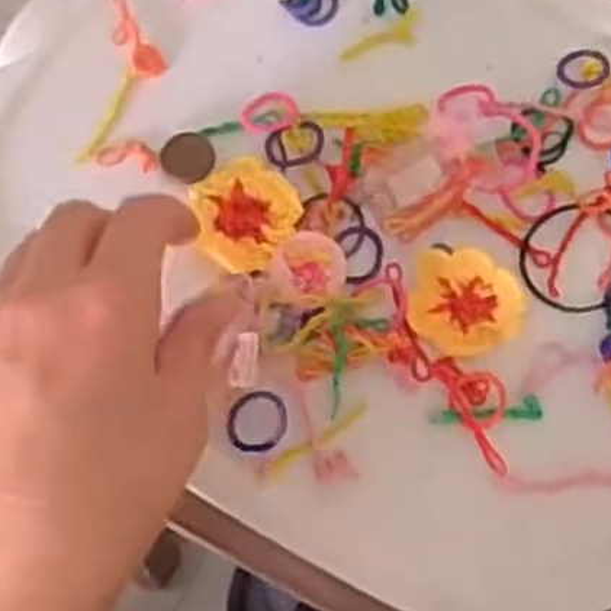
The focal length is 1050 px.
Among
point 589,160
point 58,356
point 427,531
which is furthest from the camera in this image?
point 589,160

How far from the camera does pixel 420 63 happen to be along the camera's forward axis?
16.27 inches

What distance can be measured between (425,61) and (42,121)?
153 mm

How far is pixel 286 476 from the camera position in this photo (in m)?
0.36

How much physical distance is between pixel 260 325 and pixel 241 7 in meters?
0.14

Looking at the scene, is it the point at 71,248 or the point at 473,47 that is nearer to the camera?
the point at 71,248

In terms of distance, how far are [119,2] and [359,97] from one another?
108 millimetres

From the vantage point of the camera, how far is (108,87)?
41.7 cm

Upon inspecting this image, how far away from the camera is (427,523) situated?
1.164 feet

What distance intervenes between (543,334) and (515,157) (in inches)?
2.75

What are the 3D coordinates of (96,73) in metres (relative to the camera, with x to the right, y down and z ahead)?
(-0.083, -0.093, 0.419)

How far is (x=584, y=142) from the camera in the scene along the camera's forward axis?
39.6 centimetres

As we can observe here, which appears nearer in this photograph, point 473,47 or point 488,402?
point 488,402

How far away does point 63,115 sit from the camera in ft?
1.35

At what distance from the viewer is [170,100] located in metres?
0.42

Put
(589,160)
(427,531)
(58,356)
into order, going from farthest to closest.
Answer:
(589,160)
(427,531)
(58,356)

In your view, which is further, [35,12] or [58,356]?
[35,12]

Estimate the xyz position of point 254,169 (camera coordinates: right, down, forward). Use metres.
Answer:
(-0.019, -0.051, 0.392)

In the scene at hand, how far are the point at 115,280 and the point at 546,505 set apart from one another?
167mm

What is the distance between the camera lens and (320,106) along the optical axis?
1.352 feet

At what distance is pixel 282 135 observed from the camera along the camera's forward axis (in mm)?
408

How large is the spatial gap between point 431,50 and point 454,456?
0.533 feet

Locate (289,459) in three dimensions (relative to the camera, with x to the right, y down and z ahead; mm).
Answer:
(-6, 54, 366)
